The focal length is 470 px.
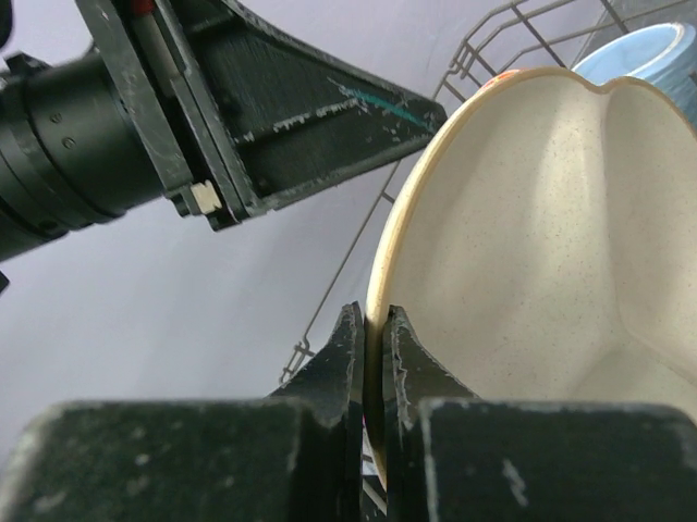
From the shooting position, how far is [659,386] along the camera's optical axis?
0.196 meters

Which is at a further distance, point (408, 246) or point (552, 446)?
point (408, 246)

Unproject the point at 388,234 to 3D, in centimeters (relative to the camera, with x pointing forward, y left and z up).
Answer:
(12.9, -1.1, 0.7)

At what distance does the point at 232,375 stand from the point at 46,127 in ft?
1.641

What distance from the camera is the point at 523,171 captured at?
0.543ft

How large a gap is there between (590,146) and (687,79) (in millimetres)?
233

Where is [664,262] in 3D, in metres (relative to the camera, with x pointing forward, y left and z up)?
(0.204, -0.145, -0.001)

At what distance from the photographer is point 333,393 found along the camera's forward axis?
8.0cm

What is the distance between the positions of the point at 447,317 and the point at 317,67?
98 mm

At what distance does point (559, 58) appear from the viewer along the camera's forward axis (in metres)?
0.583

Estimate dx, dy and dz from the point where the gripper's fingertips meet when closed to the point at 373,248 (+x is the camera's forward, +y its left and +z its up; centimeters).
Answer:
(49.6, -2.6, 3.4)

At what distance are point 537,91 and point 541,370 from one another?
0.335 ft

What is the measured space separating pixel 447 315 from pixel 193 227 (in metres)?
0.459

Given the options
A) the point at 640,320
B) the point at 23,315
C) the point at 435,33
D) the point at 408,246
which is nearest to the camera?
the point at 408,246

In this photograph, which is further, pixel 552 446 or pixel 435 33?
pixel 435 33

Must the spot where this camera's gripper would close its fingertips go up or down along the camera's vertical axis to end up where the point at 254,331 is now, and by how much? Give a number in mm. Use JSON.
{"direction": "down", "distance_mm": 73}

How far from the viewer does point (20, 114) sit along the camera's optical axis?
163mm

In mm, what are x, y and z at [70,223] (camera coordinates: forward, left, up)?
(185, 105, 14)

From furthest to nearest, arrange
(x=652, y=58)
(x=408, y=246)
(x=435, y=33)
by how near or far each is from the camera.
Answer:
(x=435, y=33) > (x=652, y=58) > (x=408, y=246)

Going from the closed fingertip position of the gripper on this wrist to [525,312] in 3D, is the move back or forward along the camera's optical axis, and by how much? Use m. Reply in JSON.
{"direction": "forward", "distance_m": 0.020}

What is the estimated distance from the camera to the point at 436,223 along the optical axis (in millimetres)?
147

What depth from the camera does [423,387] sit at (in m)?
0.082

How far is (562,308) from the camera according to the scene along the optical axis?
0.581ft

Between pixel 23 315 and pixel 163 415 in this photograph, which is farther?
pixel 23 315

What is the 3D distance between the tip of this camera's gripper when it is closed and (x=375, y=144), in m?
0.065

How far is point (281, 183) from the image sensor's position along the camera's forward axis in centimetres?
16.8

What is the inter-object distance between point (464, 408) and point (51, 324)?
598 mm
